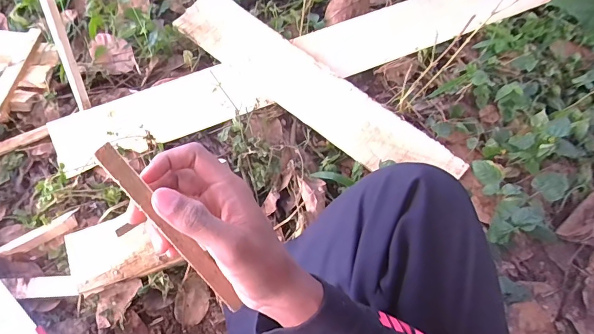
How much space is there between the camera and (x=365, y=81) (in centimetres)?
81.5

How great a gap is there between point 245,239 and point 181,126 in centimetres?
48.5

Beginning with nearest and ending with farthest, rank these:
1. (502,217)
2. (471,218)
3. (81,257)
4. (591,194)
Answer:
(471,218) → (81,257) → (502,217) → (591,194)

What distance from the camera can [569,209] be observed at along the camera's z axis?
2.407 ft

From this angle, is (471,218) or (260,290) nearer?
(260,290)

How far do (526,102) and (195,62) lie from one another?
23.24 inches

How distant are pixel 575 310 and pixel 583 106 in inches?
14.07

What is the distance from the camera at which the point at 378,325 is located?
32.1cm

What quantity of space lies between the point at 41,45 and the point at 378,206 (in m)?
0.73

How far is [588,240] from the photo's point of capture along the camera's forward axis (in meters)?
0.72

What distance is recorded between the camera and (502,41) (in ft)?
2.71

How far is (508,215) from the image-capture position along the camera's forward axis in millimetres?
650

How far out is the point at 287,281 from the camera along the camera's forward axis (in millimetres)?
280

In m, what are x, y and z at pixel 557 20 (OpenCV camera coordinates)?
(0.489, -0.279, 0.835)

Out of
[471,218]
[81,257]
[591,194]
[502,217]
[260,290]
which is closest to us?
[260,290]

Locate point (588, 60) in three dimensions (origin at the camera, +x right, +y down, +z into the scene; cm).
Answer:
(53.3, -19.8, 82.1)

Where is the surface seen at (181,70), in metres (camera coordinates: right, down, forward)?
(-0.226, -0.188, 0.761)

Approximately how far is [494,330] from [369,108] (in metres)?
0.42

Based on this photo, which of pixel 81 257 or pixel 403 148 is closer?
pixel 81 257

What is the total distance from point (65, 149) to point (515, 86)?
2.538 feet

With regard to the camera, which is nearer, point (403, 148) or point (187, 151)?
point (187, 151)

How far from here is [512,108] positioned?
751 mm

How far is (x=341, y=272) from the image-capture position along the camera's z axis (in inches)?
18.25
